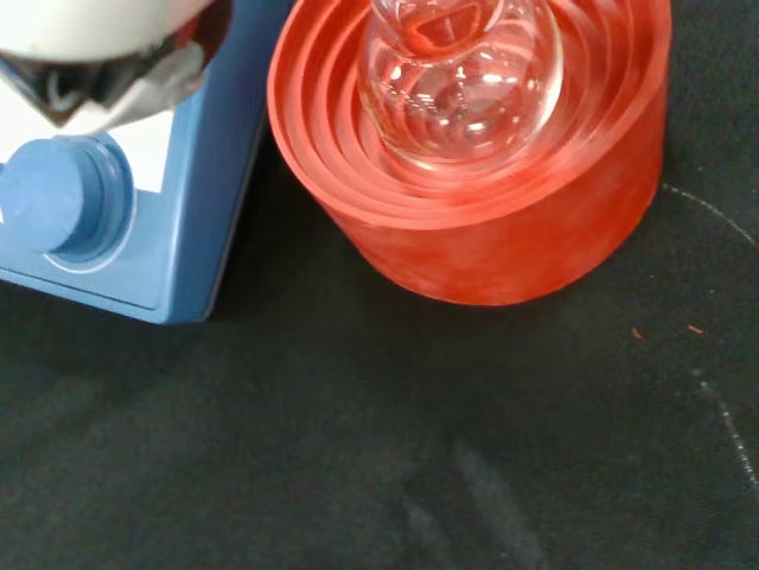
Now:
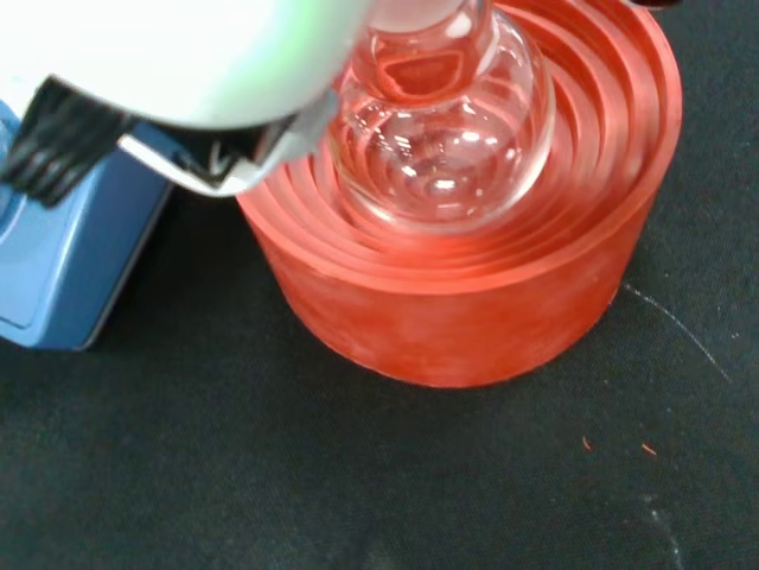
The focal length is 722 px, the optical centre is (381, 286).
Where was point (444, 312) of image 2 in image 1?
[479, 239]
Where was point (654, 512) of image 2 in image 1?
[703, 383]
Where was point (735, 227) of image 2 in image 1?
out of view
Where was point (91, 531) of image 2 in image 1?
[235, 461]
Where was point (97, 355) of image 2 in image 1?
[216, 324]
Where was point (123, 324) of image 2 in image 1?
[231, 294]
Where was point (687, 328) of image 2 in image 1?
[723, 215]
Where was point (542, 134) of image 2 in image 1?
[553, 61]
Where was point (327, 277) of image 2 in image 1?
[377, 227]
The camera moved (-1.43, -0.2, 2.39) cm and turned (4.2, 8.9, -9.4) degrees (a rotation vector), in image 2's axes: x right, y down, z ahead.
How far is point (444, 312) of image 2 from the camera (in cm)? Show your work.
In image 1: (479, 239)
Lens distortion: small
Corrected for the turn = (479, 239) rotated by (-4.2, -8.9, 9.4) degrees = (369, 299)
Disparity in x = 369 - 444 = -75 px
Pixels from centre = 369 - 381 = -12 px
Depth = (focal length * move right - pixels from centre * move ahead) / disparity = (722 * (-1.43) - (-12) * 2.39) / (-75) = (-1032.46 - (-28.68)) / (-75) = -1003.78 / (-75) = 13.4 cm
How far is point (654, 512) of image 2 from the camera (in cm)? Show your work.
In image 1: (703, 383)
Lens distortion: small
Corrected for the turn = (703, 383) rotated by (-4.2, -8.9, 9.4) degrees = (557, 471)
Disparity in x = 557 - 654 = -97 px
Pixels from centre = 557 - 381 = 176 px
Depth = (focal length * move right - pixels from centre * move ahead) / disparity = (722 * (-1.43) - 176 * 2.39) / (-97) = (-1032.46 - 420.64) / (-97) = -1453.1 / (-97) = 15.0 cm
